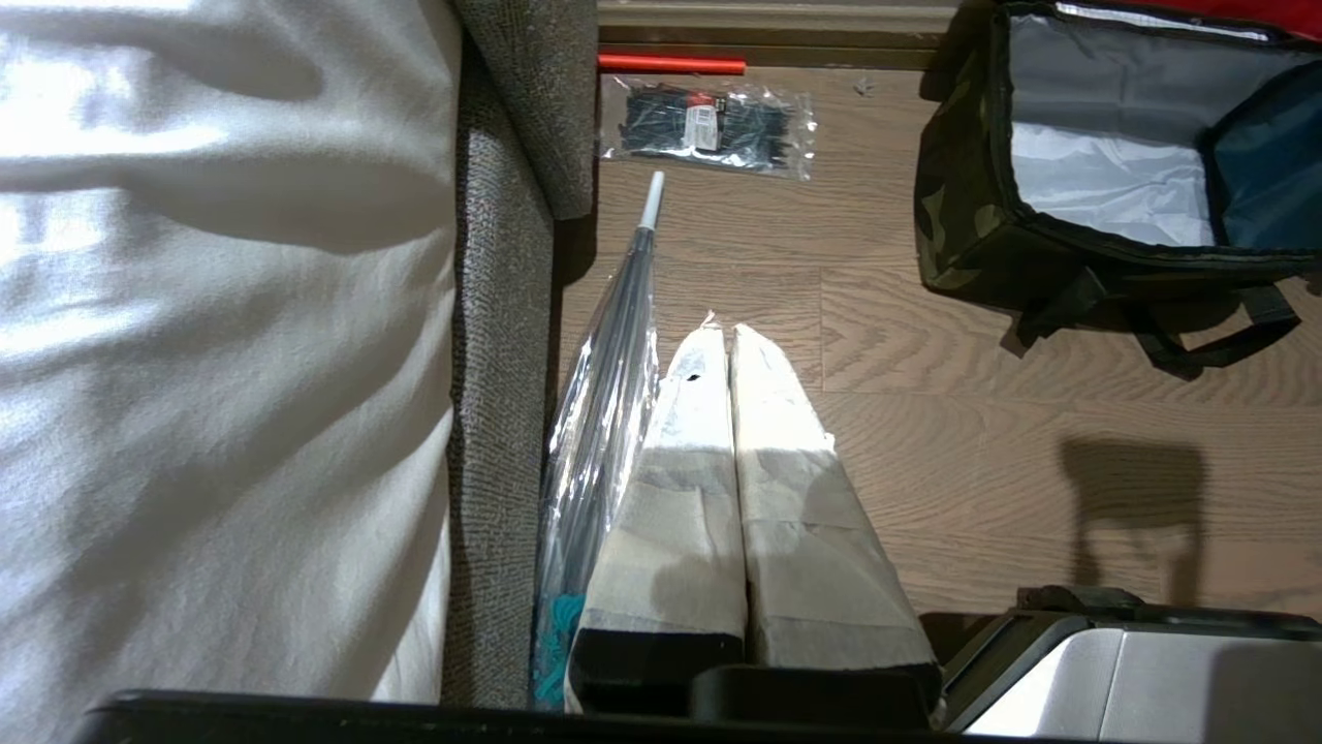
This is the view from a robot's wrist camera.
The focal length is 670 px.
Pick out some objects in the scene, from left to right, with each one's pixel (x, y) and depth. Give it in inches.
1. white blanket: [227, 230], 6.9 in
2. gray fabric sofa: [525, 136], 17.2 in
3. clear plastic umbrella: [598, 429], 25.3 in
4. red stick: [607, 62], 29.1 in
5. black cable tie pack: [738, 125], 28.7 in
6. camouflage cooler bag: [1067, 169], 27.7 in

